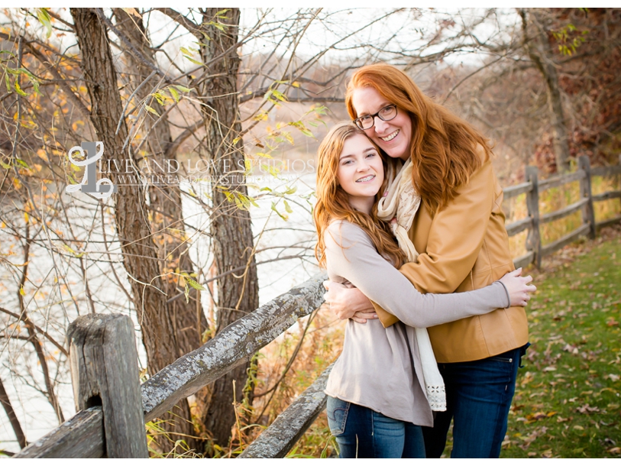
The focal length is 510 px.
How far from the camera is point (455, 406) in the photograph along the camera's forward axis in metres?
2.00

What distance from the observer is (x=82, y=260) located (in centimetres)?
291

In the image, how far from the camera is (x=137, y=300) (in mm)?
3138

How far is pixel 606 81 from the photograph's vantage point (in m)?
11.6

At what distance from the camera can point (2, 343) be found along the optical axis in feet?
11.6

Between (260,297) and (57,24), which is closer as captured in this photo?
(57,24)

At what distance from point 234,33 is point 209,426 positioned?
2.67m

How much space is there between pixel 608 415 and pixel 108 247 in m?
3.66

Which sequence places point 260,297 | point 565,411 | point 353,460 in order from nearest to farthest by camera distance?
point 353,460 → point 565,411 → point 260,297

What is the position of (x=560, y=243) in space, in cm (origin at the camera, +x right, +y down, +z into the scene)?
(406, 17, 828)

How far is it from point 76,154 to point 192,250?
150cm

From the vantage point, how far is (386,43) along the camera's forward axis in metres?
3.88

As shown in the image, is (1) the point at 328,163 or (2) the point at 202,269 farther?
(2) the point at 202,269

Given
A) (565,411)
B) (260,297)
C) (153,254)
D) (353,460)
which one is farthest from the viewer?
(260,297)

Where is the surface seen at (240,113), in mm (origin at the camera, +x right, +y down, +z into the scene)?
(-461, -783, 3308)

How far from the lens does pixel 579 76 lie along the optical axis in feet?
37.1

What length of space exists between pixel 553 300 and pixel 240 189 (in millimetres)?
4643

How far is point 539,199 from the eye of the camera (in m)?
9.71

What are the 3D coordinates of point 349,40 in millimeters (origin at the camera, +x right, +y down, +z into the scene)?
(285, -1412, 3707)

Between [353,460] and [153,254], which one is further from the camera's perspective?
[153,254]

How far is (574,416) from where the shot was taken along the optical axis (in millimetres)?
3675

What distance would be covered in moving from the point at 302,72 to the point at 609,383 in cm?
336

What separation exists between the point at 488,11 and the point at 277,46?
2.44m
